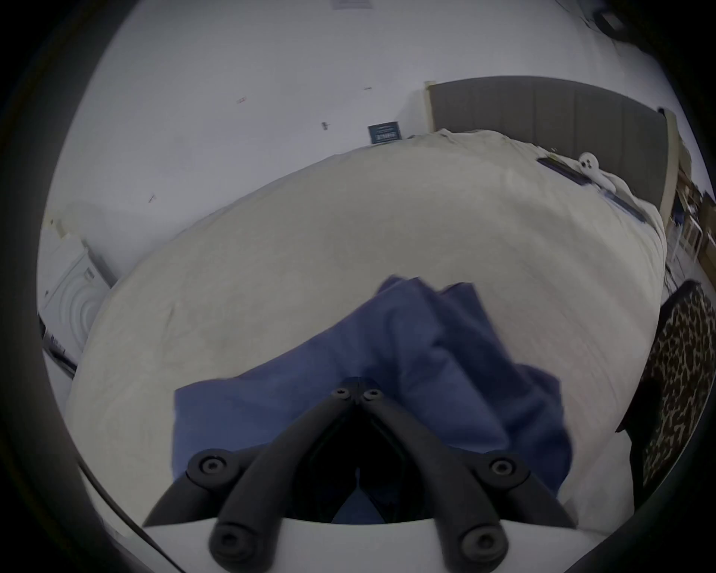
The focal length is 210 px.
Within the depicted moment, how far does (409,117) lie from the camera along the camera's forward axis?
35.92 inches

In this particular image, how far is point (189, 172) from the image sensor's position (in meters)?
0.717

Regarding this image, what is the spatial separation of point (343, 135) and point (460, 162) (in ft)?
2.410

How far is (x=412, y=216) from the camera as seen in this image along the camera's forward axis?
283mm

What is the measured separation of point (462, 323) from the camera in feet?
0.412

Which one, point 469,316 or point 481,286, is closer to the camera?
point 469,316

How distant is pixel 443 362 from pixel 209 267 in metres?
0.399

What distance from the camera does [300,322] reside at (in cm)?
19.3

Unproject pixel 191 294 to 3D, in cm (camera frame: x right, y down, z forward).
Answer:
(-27.9, 1.2, 28.2)

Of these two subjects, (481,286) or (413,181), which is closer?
(481,286)

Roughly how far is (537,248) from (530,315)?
10.8 cm

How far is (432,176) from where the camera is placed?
1.273 feet

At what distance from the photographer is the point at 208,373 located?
6.58 inches

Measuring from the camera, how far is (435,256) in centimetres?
21.6

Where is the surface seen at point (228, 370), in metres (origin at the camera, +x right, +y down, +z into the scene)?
(-0.123, 0.079, 0.167)

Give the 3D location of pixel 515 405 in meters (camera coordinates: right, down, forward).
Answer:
(0.094, 0.071, 0.091)

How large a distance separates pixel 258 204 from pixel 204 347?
18.73 inches

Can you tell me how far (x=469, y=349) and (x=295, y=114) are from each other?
1132mm

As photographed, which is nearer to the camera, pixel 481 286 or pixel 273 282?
pixel 481 286

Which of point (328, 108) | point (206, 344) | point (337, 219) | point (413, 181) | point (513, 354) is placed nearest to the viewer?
point (513, 354)

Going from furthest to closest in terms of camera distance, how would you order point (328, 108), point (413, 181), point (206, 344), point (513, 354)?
1. point (328, 108)
2. point (413, 181)
3. point (206, 344)
4. point (513, 354)

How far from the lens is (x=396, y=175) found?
0.427m

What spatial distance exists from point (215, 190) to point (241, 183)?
146mm
